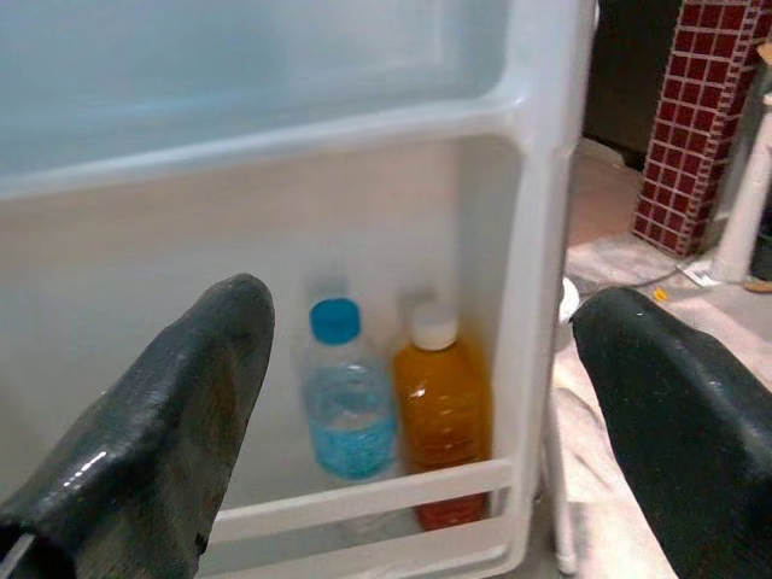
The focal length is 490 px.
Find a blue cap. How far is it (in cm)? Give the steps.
Location: (335, 326)
Endpoints: (310, 321), (360, 321)
Apparent span = 360 - 310 = 50 px
Real span ≈ 3.0 cm
Depth = focal length * real span / apparent span = 490 * 3.0 / 50 = 29.4 cm
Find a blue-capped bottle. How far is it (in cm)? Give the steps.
Location: (346, 389)
Endpoints: (304, 395), (389, 384)
Apparent span = sqrt((389 - 304)^2 + (395 - 384)^2) = 86 px
Real span ≈ 5.5 cm
Depth = focal length * real span / apparent span = 490 * 5.5 / 86 = 31.3 cm
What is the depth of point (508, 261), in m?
0.250
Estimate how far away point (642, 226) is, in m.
1.292
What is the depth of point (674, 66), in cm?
109.0
